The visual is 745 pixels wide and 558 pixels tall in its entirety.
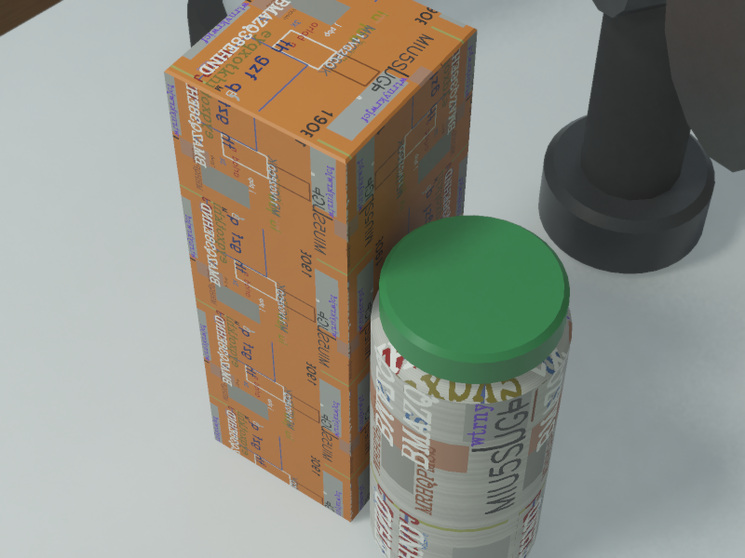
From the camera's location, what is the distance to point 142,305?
0.66 m

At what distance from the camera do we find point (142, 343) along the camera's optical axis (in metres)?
0.65

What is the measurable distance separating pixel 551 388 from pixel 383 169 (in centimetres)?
9.1

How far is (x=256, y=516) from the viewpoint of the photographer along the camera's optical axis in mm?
594

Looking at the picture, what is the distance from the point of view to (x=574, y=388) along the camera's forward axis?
0.63 m

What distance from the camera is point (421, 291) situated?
47.4cm

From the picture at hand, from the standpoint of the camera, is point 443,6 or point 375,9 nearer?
point 375,9

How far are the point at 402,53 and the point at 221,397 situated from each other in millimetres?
182

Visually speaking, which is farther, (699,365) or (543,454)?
(699,365)

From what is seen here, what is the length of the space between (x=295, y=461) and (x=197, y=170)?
147mm

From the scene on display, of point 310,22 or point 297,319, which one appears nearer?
point 310,22

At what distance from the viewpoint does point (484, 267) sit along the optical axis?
48.0 cm

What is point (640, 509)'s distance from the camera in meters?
0.60

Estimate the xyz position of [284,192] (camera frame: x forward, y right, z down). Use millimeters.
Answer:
(464, -27, -26)

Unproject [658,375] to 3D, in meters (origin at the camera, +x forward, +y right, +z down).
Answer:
(0.638, 0.121, 0.041)

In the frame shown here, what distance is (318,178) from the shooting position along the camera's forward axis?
447mm

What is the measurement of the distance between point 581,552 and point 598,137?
0.17 metres

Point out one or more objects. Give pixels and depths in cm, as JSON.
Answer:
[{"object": "jar", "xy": [465, 389], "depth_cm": 47.1}]
